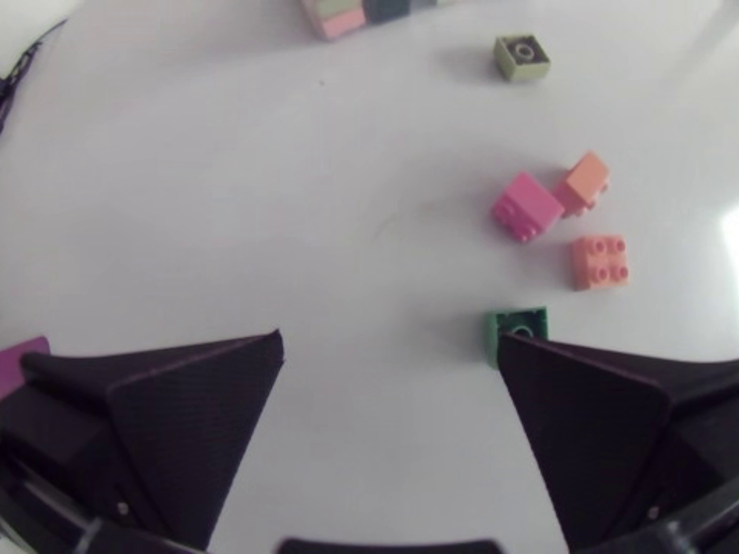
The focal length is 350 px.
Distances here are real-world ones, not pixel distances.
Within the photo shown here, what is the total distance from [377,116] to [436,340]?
148mm

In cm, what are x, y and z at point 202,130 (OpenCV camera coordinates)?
(-12.9, -10.9, 22.8)

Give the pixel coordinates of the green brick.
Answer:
(514,327)

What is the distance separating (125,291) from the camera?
0.724ft

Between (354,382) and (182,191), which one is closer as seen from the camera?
(354,382)

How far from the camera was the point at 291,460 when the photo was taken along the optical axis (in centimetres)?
19.6

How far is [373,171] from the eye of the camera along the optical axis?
0.688 ft

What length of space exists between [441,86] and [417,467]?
0.25 m

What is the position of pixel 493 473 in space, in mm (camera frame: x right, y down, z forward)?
(74, 123, 182)

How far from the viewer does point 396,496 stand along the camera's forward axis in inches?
7.35

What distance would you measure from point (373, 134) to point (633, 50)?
266mm

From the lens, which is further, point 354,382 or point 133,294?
point 133,294

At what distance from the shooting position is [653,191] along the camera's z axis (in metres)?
0.19

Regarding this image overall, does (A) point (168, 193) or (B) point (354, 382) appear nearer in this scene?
(B) point (354, 382)

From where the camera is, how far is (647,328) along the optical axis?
18.0cm

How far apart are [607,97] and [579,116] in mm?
40

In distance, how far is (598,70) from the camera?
0.20m

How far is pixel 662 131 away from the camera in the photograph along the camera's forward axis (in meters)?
0.19
